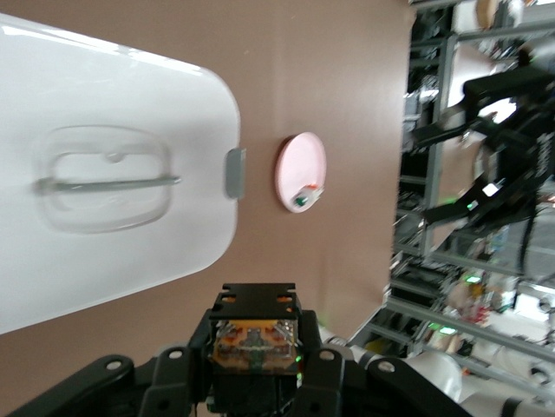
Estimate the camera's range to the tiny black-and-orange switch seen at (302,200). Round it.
80 centimeters.
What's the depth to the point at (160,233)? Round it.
36 centimeters.
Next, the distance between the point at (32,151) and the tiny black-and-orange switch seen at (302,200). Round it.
59 centimeters.
